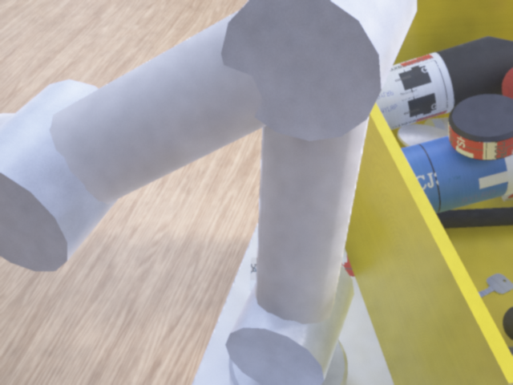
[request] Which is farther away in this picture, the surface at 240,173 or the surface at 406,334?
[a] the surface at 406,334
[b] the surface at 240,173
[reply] [b]
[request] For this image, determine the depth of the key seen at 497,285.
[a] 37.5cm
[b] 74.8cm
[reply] [b]
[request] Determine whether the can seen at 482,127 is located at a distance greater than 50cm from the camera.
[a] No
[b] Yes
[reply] [b]
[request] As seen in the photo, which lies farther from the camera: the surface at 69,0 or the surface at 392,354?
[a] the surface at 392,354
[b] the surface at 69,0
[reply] [b]
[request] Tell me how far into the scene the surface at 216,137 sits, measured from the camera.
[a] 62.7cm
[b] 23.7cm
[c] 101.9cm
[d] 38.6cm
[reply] [d]
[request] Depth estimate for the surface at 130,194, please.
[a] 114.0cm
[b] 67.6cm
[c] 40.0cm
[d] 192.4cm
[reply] [d]
